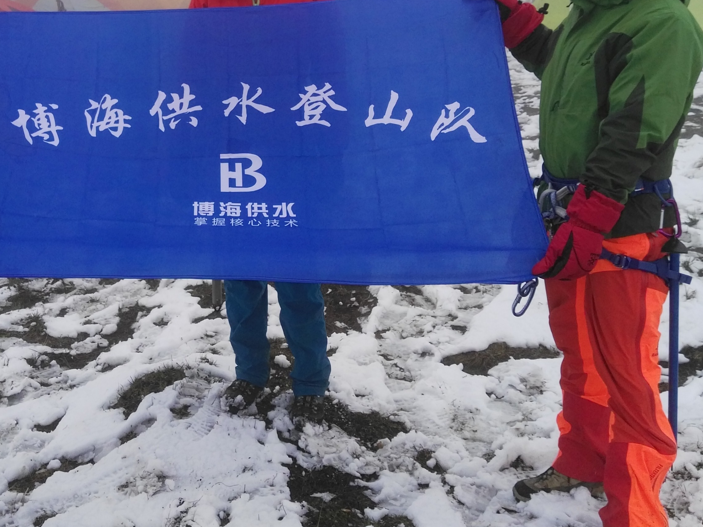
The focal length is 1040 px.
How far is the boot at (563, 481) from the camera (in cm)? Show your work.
Opposite edges: (513, 487), (602, 483)
Physical size ≈ 24.2 cm
Apparent size = √((602 − 513)² + (487 − 483)²) = 89 px
Distance = focal length × physical size / apparent size = 1040 × 24.2 / 89 = 282.8 cm
